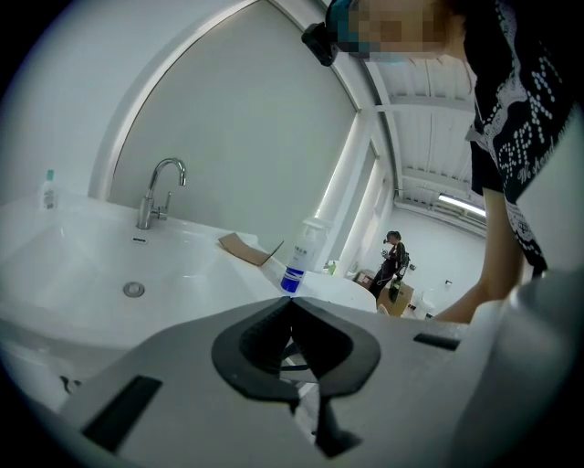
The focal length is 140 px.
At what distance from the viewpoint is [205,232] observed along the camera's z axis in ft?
1.773

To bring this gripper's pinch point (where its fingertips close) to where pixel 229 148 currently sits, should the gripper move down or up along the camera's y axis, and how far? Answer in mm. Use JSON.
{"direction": "up", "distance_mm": 512}

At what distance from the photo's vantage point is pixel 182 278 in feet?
1.019

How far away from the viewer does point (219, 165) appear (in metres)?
0.653

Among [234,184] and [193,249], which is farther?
[234,184]

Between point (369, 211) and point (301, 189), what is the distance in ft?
5.157

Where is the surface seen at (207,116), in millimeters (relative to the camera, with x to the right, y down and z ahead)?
(-424, -579, 503)

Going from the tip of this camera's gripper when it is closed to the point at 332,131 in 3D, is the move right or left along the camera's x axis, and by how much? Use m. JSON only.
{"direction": "right", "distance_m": 0.392}

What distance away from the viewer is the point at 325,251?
4.722ft

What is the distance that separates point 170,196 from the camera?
0.403 meters

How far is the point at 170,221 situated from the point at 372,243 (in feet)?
10.607

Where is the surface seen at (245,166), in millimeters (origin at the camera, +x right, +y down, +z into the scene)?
(-278, -392, 762)

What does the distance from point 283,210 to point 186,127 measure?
0.838 m

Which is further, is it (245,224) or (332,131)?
(332,131)

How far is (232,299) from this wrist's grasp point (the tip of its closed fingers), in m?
0.281

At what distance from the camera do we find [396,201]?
310.7 cm

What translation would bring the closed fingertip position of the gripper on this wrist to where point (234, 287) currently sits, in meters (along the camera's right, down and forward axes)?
(-0.164, 0.100, 0.235)

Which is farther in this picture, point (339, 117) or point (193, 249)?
point (339, 117)

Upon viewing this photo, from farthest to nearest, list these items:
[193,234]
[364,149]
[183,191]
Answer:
[364,149]
[183,191]
[193,234]

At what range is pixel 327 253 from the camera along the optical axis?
4.821ft

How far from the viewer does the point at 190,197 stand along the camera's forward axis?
60.6 centimetres

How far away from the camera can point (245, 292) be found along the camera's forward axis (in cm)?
33.2

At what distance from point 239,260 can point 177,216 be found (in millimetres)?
445

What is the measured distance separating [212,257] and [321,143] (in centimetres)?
125.0

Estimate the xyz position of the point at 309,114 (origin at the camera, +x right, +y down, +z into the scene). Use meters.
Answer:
(0.145, -0.948, 0.910)

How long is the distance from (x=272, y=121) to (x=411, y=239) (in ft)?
13.011

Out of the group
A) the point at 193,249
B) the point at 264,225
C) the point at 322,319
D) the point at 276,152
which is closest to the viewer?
the point at 322,319
